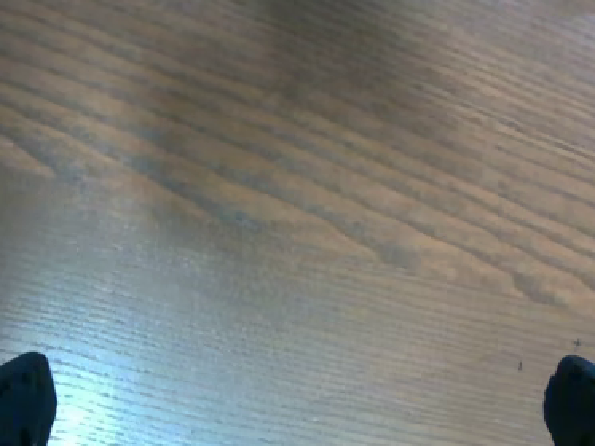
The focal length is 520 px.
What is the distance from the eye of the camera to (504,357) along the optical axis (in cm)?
28.4

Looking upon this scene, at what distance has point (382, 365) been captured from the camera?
0.268 m

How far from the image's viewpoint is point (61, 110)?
23.7cm

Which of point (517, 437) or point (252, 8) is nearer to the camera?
point (252, 8)

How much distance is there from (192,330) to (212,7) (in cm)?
15.9

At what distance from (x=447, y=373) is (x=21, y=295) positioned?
212 mm

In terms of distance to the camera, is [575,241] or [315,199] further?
[575,241]

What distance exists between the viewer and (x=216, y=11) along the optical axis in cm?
25.4

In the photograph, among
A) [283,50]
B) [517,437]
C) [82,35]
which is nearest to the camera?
[82,35]

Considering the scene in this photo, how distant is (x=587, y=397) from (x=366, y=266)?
183 millimetres

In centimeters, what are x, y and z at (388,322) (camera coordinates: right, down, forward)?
(4.7, 5.1, 26.9)

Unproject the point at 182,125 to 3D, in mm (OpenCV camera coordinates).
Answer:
(-56, -48, 249)

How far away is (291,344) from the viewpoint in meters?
0.258

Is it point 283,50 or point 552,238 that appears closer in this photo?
point 283,50

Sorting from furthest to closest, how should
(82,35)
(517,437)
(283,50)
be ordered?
(517,437) → (283,50) → (82,35)

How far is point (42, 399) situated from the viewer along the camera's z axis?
0.098m

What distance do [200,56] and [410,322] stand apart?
0.565 ft

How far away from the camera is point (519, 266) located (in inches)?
11.30

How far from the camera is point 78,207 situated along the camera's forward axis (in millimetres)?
238

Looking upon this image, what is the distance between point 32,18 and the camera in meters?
0.235

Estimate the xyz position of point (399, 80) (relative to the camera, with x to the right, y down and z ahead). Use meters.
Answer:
(0.054, -0.077, 0.274)

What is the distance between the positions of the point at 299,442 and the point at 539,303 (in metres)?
0.151

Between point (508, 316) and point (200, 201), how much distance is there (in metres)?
0.177
